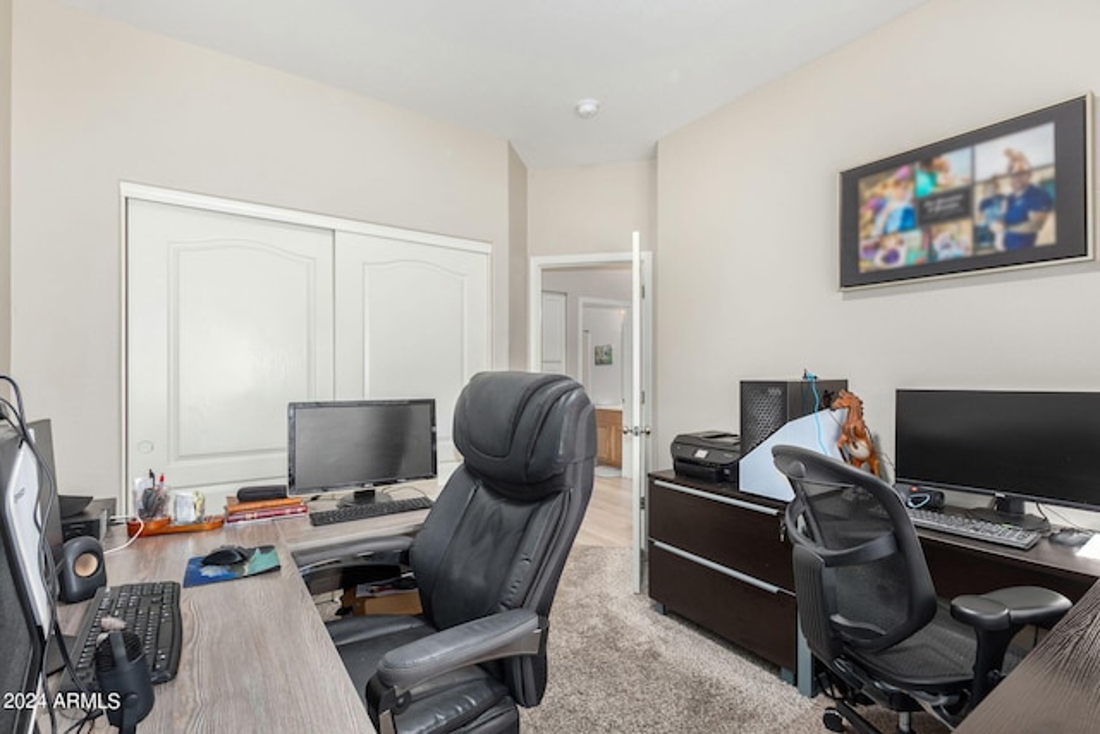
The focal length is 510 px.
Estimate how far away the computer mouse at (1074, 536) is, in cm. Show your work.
Edge pixels: (1048, 535), (1090, 539)
True span ≈ 13.0 cm
Apparent span = √((1090 - 1048)² + (539 - 535)²) = 42 px
Depth = focal length · true span / apparent span = 510 · 13.0 / 42 = 157.9 cm
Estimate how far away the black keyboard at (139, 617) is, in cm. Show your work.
Edge pixels: (75, 638), (183, 638)
True span ≈ 22.1 cm
Apparent span = 183 - 75 = 108 px
Depth = focal length · true span / apparent span = 510 · 22.1 / 108 = 104.4 cm
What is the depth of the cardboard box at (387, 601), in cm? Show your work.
Edge pixels: (342, 603), (420, 602)
True span ≈ 32.3 cm
Apparent span = √((420 - 342)² + (603 - 602)²) = 78 px
Depth = focal length · true span / apparent span = 510 · 32.3 / 78 = 211.2 cm
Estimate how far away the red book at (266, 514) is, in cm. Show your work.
Edge pixels: (225, 515), (307, 507)
True span ≈ 30.3 cm
Apparent span = √((307 - 225)² + (515 - 507)²) = 82 px
Depth = focal length · true span / apparent span = 510 · 30.3 / 82 = 188.5 cm
